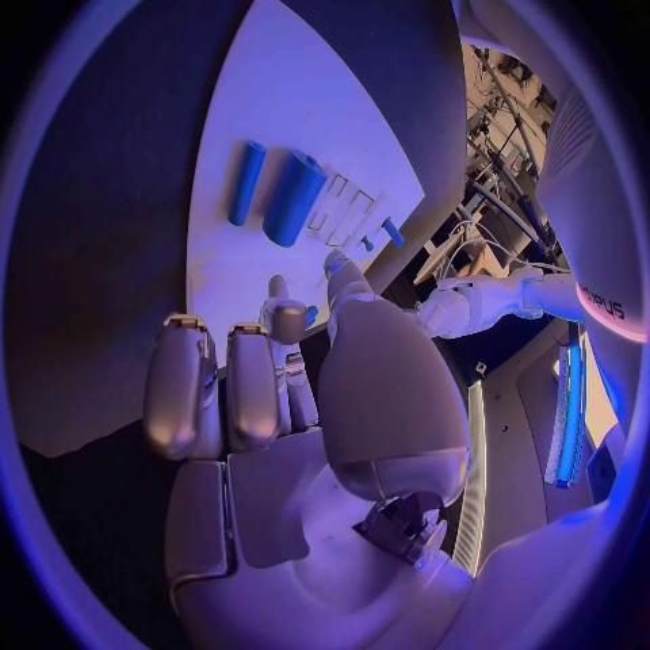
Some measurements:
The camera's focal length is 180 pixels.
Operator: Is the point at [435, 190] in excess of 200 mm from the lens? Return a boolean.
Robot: true
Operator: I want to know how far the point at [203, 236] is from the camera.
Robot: 123 mm
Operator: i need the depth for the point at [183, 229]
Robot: 108 mm
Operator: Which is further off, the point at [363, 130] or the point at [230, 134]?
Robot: the point at [363, 130]
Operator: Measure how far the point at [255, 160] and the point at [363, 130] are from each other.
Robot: 112 mm
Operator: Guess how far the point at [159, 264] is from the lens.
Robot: 110 mm
